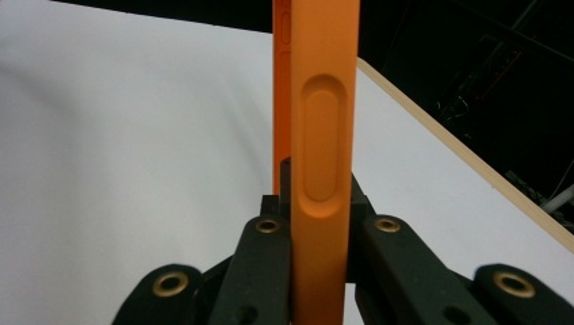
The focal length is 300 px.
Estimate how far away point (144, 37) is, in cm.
37.5
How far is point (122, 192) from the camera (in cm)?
20.5
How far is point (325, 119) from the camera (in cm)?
6.0
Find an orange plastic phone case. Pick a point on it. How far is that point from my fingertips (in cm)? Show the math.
Where the fingertips would meet: pixel (309, 179), depth ≈ 11.2 cm
Orange plastic phone case: pixel (325, 19), depth ≈ 5.4 cm
Forward = object depth - fingertip depth = 5.4 - 11.2 = -5.8 cm
Right of the fingertips ≈ -0.2 cm
Down from the fingertips ≈ -3.3 cm
Total distance = sqrt(forward^2 + right^2 + down^2) = sqrt((-5.8)^2 + (-0.2)^2 + (-3.3)^2) = 6.7 cm
